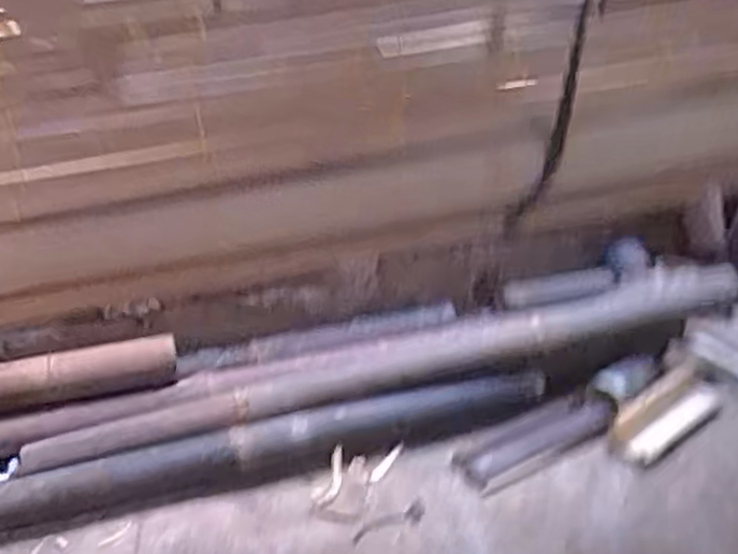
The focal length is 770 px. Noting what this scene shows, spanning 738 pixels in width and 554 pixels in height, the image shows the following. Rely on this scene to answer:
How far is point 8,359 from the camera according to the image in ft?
4.003

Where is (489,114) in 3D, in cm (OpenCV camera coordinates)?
(11.7, -16.2, 78.5)

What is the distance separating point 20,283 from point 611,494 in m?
0.897

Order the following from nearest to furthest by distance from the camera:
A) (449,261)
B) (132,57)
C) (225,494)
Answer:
(132,57)
(225,494)
(449,261)

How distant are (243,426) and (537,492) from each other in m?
0.453

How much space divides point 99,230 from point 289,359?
2.191 feet

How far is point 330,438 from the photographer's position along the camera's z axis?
122.3 cm

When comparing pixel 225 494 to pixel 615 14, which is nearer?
pixel 615 14

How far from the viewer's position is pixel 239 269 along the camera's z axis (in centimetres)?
82.2

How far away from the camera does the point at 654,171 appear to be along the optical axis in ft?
3.009

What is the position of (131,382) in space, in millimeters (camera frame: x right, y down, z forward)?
(-399, 177, 1253)

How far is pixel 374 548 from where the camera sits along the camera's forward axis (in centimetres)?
111.4

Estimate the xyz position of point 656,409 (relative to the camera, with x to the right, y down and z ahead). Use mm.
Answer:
(448, 208, 1288)

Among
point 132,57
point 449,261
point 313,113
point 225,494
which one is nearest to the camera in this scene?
point 132,57

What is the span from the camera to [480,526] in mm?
1148

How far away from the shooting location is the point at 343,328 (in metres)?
1.401

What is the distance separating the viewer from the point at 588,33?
0.904 meters

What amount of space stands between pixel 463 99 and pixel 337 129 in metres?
0.134

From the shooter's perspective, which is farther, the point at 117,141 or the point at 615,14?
the point at 615,14

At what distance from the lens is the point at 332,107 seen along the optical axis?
2.807 ft

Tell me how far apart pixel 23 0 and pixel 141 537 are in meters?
0.765

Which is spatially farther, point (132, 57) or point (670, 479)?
point (670, 479)

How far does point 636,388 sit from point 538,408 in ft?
0.531
